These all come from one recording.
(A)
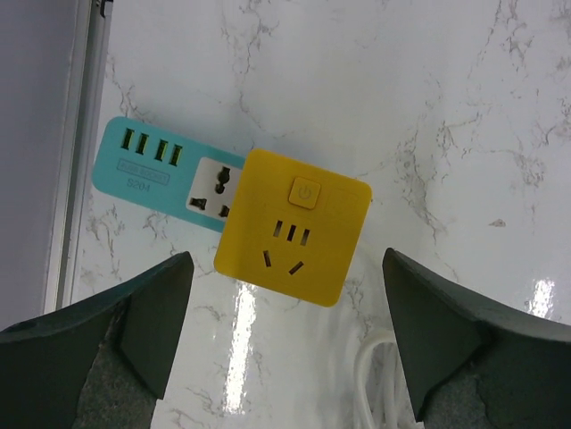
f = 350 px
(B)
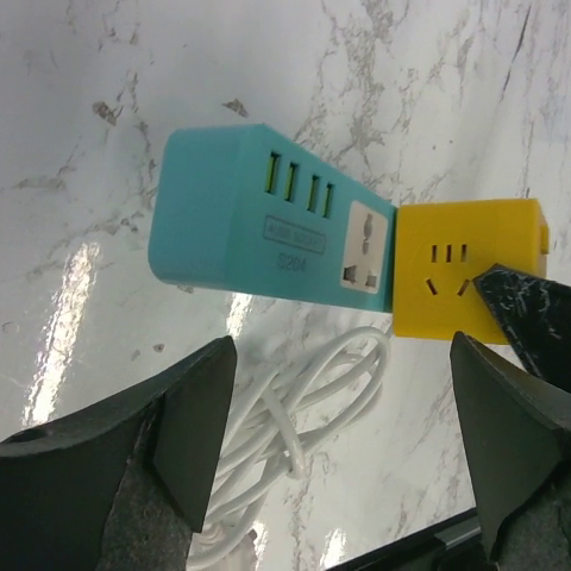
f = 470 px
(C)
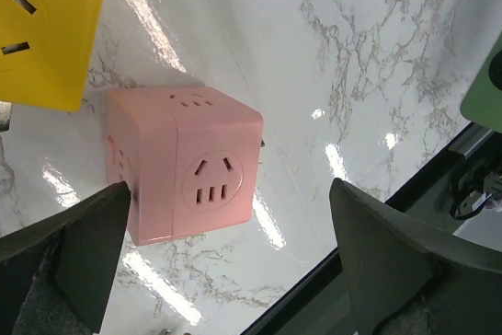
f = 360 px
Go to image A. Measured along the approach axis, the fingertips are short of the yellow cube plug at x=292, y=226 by 15 mm.
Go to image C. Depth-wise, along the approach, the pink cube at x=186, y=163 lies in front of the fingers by 11 mm.
